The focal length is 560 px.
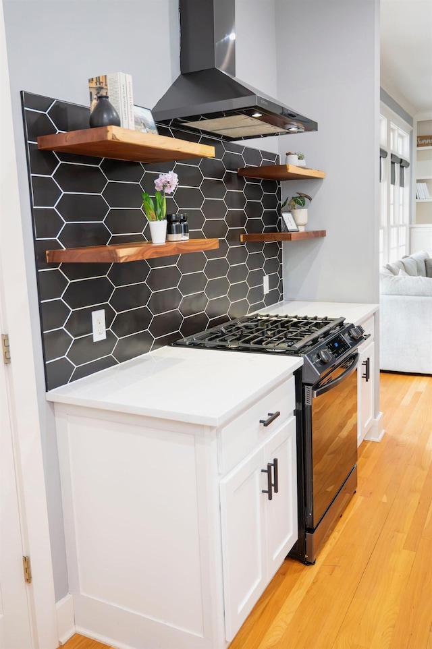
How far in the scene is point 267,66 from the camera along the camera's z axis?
10.9 feet

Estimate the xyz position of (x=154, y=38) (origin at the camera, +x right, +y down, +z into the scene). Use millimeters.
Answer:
(-255, -1184, 2301)

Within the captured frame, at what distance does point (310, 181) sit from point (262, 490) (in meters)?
2.19

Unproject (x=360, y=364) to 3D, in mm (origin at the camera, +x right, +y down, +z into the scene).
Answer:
(795, 221, 3070)

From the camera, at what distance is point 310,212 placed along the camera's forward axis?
3527 mm

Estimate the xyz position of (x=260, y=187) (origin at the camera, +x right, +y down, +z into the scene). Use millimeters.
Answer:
(263, -819, 3318)

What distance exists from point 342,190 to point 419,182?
5.89 m

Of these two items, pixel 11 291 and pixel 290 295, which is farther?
pixel 290 295

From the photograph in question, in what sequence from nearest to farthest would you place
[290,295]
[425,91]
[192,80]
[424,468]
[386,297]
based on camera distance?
1. [192,80]
2. [424,468]
3. [290,295]
4. [386,297]
5. [425,91]

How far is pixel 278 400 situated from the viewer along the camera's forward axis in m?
2.02

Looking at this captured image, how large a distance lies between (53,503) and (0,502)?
7.8 inches

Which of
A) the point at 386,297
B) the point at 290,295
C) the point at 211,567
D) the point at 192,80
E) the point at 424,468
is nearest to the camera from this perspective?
the point at 211,567

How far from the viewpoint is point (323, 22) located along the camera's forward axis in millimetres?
3260

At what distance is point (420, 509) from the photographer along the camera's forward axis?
2.69m

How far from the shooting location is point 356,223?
11.2 ft

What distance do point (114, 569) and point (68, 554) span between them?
0.64 feet

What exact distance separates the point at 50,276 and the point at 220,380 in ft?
2.19

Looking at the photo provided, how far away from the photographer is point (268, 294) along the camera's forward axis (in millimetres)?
3471

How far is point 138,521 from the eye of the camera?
5.79 feet

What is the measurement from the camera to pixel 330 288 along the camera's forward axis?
3543 mm

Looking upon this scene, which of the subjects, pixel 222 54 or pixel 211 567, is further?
pixel 222 54

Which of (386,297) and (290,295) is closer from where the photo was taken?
(290,295)

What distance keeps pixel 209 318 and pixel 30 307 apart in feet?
3.94
